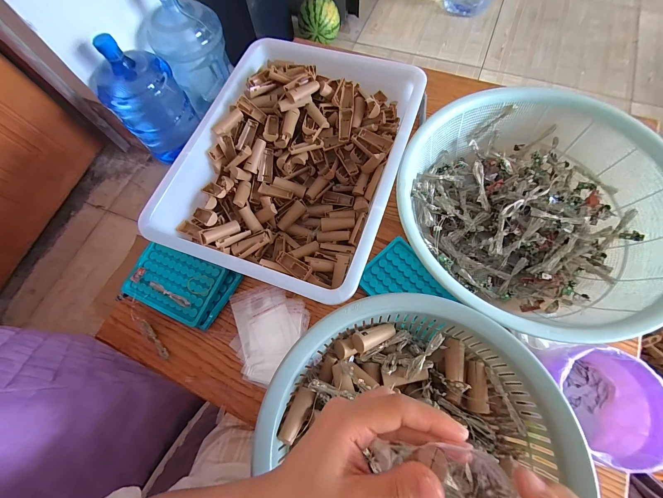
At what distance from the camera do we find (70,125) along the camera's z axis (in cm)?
106.6

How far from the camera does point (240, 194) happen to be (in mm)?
406

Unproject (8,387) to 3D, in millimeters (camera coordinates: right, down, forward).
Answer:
(-304, 130, 267)

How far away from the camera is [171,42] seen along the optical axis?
96.2 cm

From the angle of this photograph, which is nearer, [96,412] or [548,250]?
[96,412]

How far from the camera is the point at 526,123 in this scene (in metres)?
0.414

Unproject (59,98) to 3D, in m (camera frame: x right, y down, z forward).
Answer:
(-0.923, -0.508, 0.962)

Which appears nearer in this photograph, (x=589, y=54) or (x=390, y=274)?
(x=390, y=274)

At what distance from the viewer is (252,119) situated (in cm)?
42.2

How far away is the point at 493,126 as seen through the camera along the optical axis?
0.421 metres

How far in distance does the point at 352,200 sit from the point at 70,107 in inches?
47.43

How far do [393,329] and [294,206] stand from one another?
0.222m

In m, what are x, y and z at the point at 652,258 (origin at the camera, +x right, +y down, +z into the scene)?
(0.377, 0.011, 0.334)

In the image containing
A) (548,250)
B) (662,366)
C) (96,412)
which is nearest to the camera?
(96,412)

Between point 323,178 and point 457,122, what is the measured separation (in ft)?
0.679

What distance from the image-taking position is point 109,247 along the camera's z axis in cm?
110.5

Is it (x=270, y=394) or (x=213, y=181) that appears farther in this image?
(x=213, y=181)

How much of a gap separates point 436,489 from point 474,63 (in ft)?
5.018

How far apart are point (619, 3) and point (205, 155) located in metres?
1.958

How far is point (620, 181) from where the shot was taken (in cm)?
37.9

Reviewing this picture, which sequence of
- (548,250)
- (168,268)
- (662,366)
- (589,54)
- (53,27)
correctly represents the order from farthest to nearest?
(589,54) → (53,27) → (662,366) → (168,268) → (548,250)

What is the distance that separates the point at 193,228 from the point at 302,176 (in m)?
0.177

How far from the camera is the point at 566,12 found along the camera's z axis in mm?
1245
